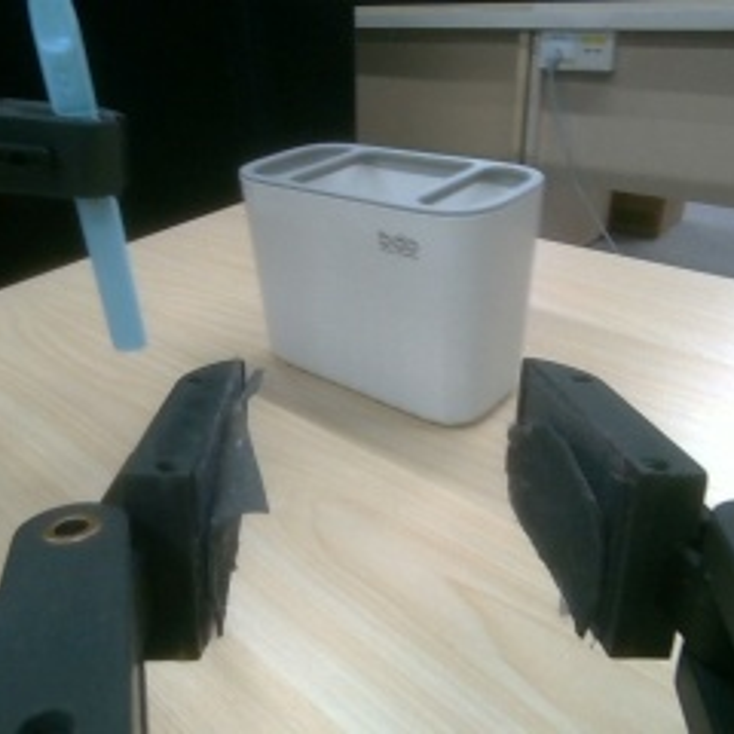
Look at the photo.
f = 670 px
Teleop here, how wide is the container so I can set the jaws? Answer in millimeters. Roughly is fine. 138
